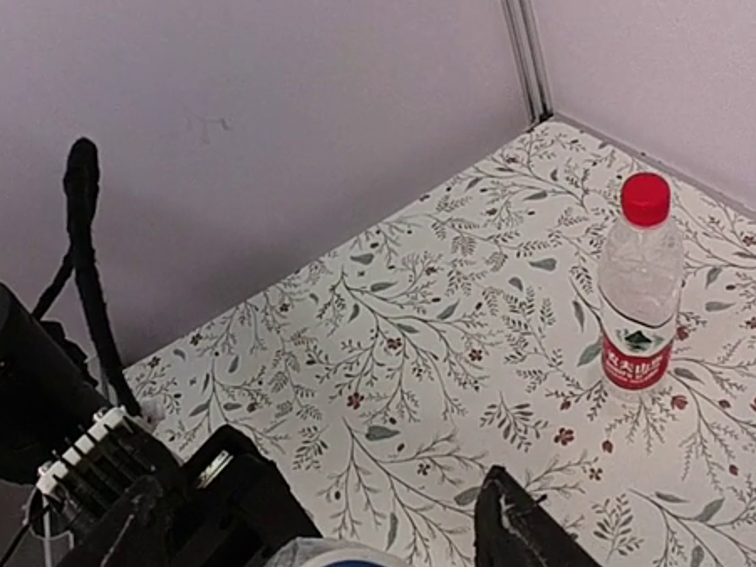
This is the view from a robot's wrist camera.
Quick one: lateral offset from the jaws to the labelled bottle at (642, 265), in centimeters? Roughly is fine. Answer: From here, 21 cm to the right.
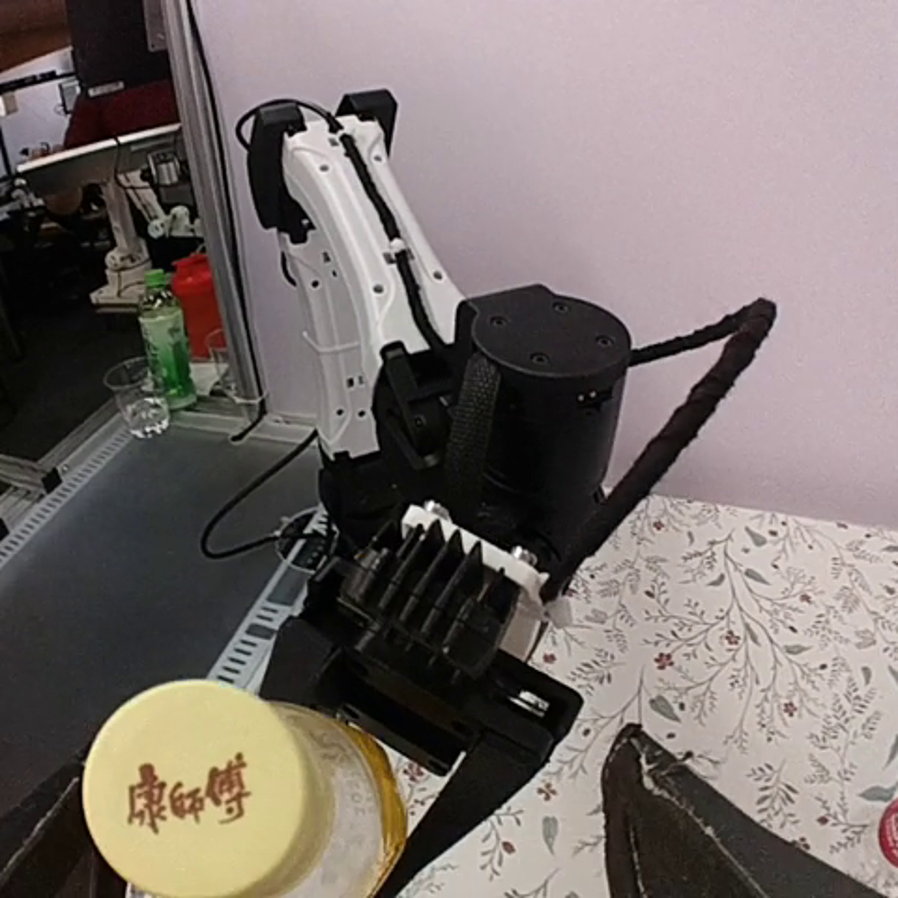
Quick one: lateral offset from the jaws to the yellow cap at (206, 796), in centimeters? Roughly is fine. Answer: From here, 2 cm to the left.
